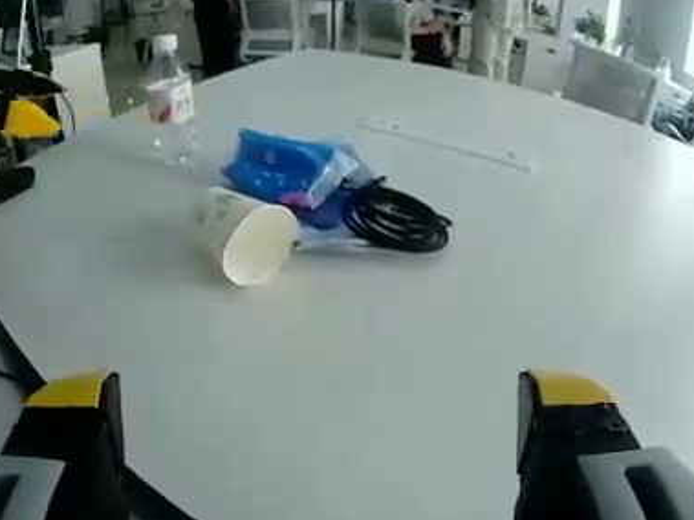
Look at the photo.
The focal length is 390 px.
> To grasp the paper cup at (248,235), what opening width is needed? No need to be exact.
86 mm.
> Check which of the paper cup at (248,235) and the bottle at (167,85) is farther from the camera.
The bottle.
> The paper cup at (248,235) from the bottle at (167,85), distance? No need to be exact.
265 mm.
